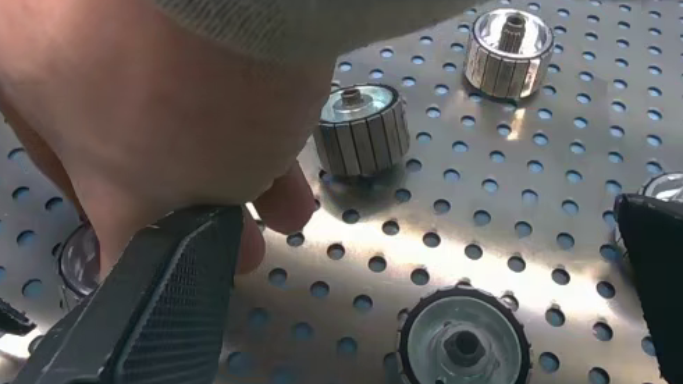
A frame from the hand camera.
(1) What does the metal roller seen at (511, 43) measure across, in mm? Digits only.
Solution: 35
